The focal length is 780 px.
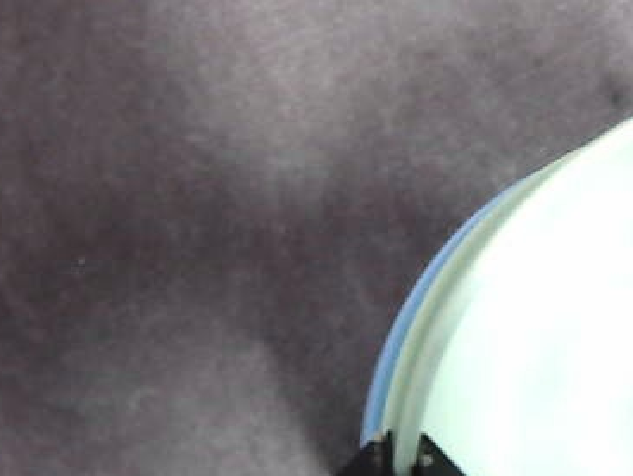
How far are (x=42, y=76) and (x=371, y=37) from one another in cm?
8.5

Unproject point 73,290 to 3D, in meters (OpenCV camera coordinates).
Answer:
(-0.058, 0.013, 0.195)

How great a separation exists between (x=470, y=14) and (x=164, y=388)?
13.4 cm

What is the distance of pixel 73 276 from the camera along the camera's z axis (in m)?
0.196

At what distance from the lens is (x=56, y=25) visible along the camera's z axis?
207 mm

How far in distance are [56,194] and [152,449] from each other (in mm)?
66

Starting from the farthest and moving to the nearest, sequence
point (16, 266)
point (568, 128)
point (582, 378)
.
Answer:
point (568, 128)
point (16, 266)
point (582, 378)

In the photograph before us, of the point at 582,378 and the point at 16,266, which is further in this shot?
the point at 16,266

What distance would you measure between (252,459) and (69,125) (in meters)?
0.094

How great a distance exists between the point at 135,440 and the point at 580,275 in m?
0.111

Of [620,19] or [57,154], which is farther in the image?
[620,19]

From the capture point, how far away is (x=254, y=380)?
0.649ft

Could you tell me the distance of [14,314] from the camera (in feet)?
0.628

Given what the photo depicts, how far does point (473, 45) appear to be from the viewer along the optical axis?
226 mm

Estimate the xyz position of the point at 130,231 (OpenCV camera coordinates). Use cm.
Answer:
(-4.5, -0.1, 20.0)

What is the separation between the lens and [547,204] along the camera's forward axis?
0.456 ft

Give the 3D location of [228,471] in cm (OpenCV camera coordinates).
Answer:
(-2.2, 5.7, 19.2)

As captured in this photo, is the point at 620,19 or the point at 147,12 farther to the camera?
the point at 620,19

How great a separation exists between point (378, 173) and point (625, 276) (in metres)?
0.078

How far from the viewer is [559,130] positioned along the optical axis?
0.226 m

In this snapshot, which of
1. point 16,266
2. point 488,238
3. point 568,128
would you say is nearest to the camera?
point 488,238

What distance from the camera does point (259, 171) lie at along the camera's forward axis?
0.209 m

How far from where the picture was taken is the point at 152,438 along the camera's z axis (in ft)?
0.625
